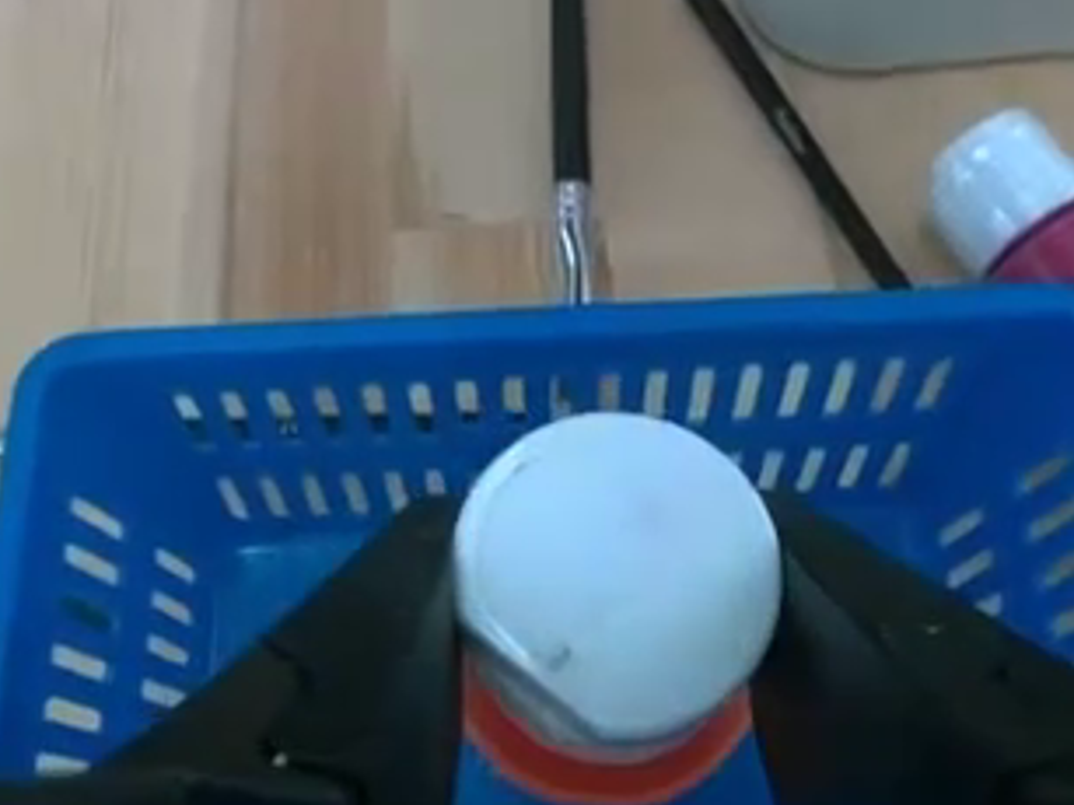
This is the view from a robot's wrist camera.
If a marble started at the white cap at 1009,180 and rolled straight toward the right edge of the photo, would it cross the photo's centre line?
no
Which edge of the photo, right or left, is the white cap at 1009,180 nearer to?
right
